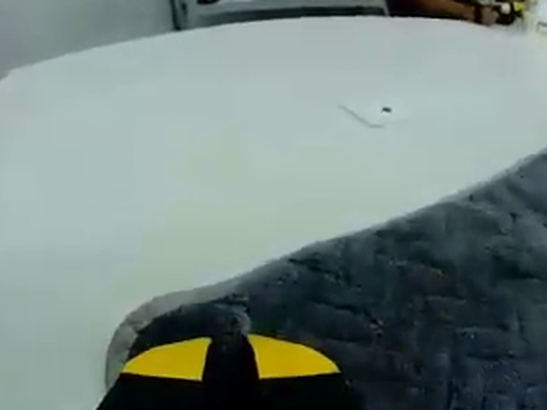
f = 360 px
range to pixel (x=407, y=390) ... 3.9 in
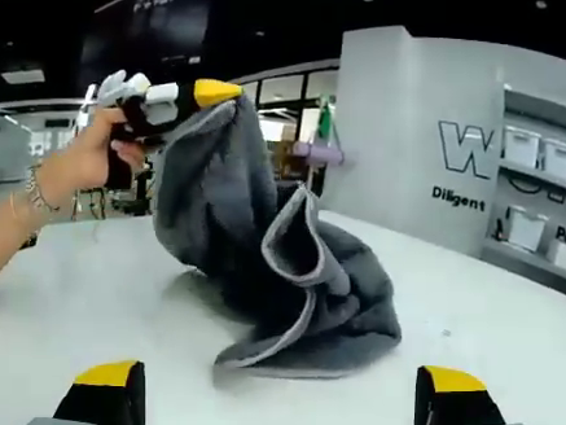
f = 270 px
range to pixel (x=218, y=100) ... 10.0 in
